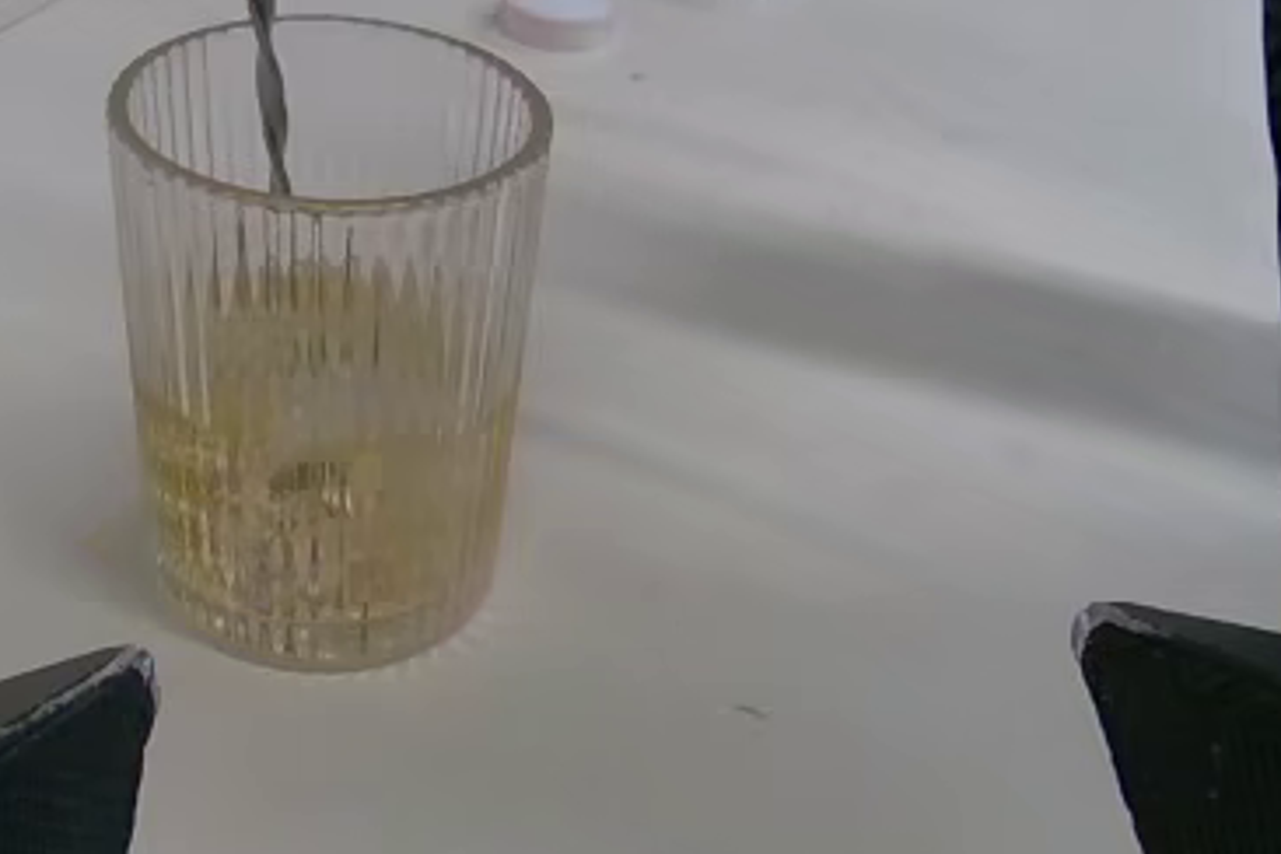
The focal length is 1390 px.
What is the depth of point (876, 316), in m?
0.358
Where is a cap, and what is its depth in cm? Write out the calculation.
Position in the image: (551, 8)
Endpoints: (499, 6), (606, 23)
Span in the image = √((606 - 499)² + (23 - 6)²) = 108 px
Real span ≈ 3.6 cm
Distance from the camera = focal length · real span / span in the image = 1390 · 3.6 / 108 = 46.3 cm
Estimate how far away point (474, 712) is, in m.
0.249
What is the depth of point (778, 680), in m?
0.259
